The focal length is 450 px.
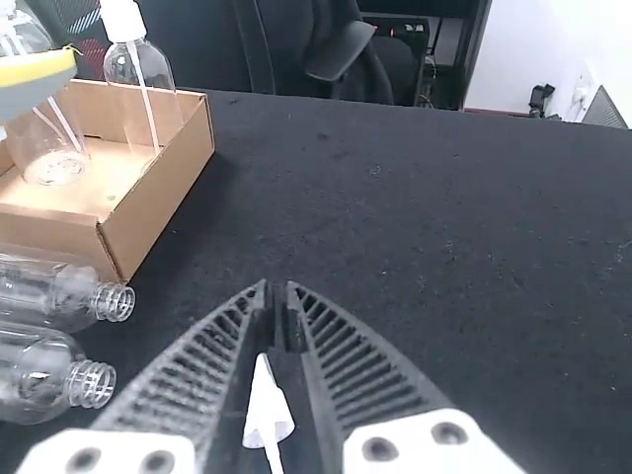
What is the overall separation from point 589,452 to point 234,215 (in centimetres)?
22.3

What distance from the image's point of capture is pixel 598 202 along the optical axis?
30.1 centimetres

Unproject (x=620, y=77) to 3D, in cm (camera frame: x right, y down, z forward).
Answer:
(74.8, -37.2, 107.4)

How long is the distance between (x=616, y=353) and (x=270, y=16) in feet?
1.641

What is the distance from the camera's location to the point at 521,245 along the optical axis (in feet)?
0.895

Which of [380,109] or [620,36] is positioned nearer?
[380,109]

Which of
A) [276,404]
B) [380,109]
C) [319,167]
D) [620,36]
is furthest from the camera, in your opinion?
[620,36]

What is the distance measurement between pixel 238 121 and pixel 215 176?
3.01 inches

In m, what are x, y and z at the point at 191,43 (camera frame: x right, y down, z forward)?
(-0.154, -0.244, 0.582)

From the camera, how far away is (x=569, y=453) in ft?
0.614

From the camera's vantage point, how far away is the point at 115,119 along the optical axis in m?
0.336

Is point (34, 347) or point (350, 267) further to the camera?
point (350, 267)

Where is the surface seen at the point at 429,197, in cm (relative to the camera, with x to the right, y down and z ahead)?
(8.1, -2.4, 30.5)

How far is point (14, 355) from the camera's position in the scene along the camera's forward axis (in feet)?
0.639

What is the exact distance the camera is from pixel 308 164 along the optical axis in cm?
33.4

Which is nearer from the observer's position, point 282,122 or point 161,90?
point 161,90

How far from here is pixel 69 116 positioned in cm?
30.5

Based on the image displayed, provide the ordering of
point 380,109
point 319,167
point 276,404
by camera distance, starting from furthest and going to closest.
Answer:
point 380,109, point 319,167, point 276,404

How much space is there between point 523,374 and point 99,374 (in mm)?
195

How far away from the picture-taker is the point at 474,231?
28.1 centimetres

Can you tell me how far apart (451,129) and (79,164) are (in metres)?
0.285

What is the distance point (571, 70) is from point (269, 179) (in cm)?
140.9

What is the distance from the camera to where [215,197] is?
0.307 m
